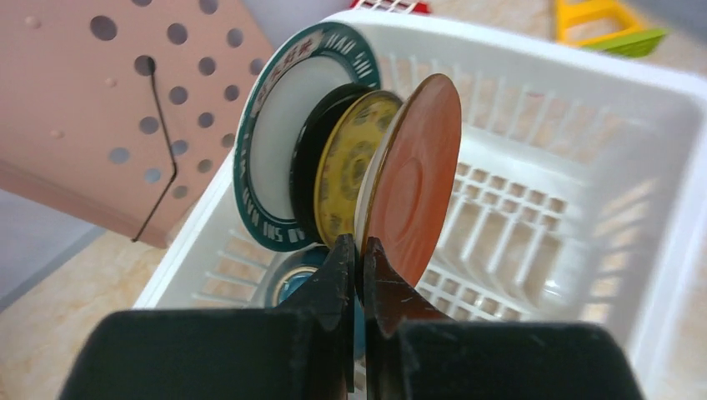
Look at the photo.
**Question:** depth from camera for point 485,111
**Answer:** 34.9 centimeters

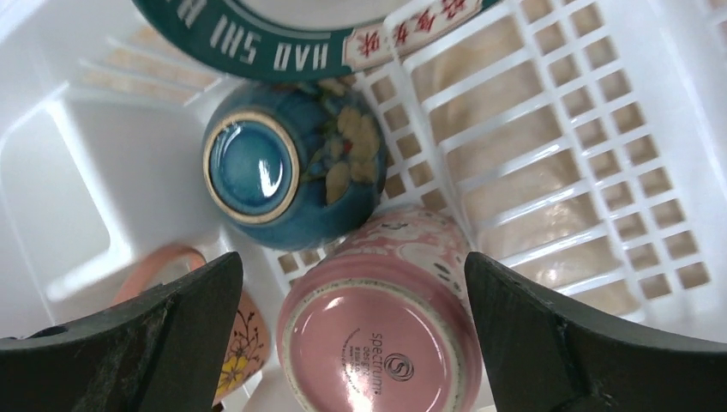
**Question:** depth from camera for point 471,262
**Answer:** 14.0 centimeters

